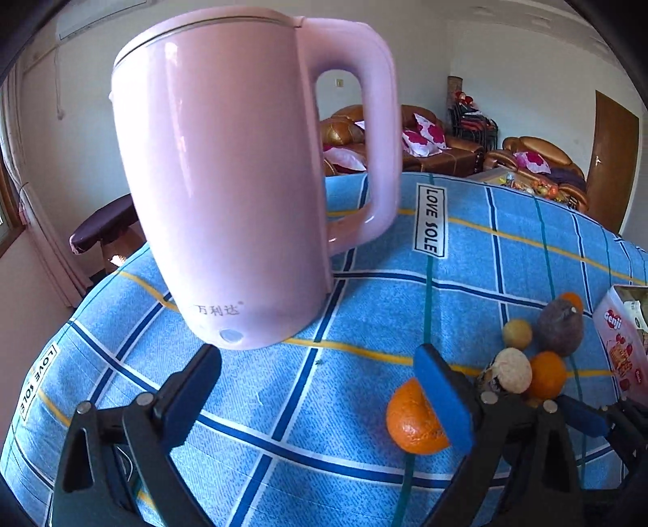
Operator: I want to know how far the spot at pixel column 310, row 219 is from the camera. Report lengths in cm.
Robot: 15.3 centimeters
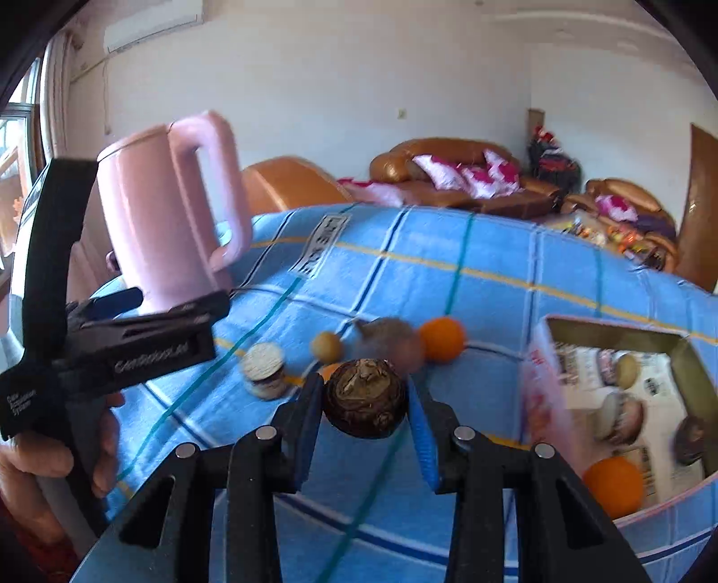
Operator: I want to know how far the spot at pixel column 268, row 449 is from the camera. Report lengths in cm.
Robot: 6.8 centimeters
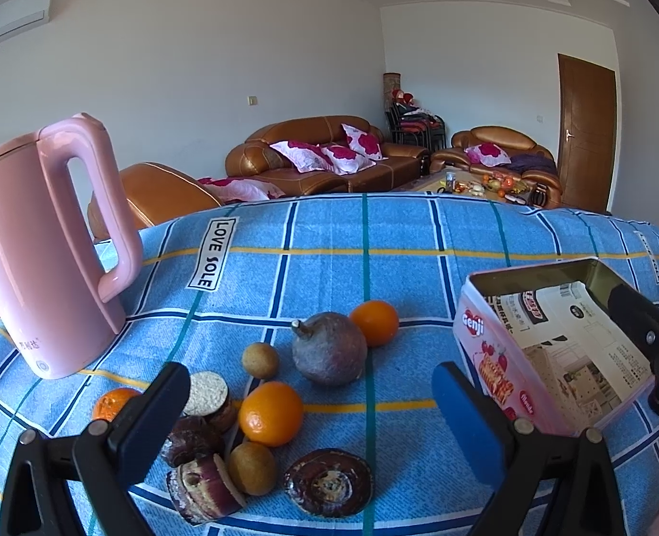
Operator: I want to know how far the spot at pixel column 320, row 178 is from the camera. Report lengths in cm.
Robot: 192.0 centimeters
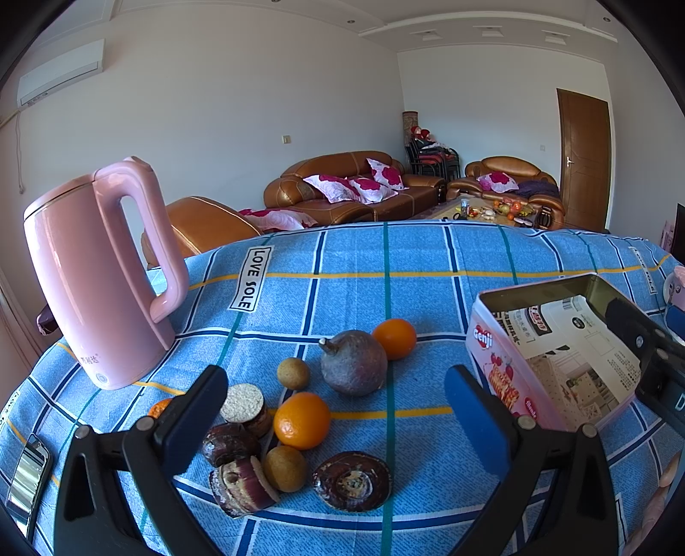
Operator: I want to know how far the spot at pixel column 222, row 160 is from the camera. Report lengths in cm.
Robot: 188.4 centimeters
